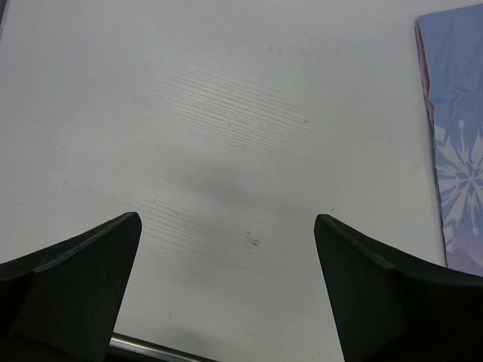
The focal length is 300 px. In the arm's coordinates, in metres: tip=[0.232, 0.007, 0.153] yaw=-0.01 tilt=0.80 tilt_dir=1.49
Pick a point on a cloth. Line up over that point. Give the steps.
Cloth: pixel (448, 35)
Where the gripper would land: (222, 191)
Offset right in the picture: about 0.214 m
Offset up in the picture: about 0.151 m
Picture right, in the arm's axes = (cos(yaw), sin(yaw)) = (cos(-0.01), sin(-0.01)) = (1.000, -0.010)
Picture up, in the arm's axes = (-sin(yaw), cos(yaw)) = (0.010, 1.000)
Move = offset right * picture right + offset up * picture up = 0.214 * (1.000, -0.010) + 0.151 * (0.010, 1.000) = (0.216, 0.149) m
Goal = tip + move = (0.232, 0.007) + (0.216, 0.149) = (0.448, 0.156) m
Distance to move = sqrt(0.216^2 + 0.149^2) = 0.262 m
Lined up already (within 0.02 m)? 0.262 >= 0.02, so no
